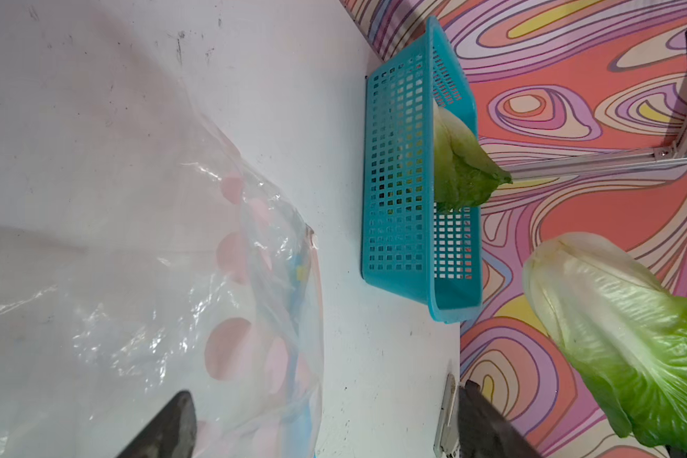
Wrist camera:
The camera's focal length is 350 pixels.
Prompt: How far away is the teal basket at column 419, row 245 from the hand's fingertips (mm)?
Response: 321 mm

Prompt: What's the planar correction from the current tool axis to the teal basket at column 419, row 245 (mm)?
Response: 107 mm right / 123 mm down

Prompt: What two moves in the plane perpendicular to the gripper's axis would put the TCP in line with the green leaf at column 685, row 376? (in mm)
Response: 268 mm right / 132 mm down

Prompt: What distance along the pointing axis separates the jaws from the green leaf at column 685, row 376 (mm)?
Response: 119 mm

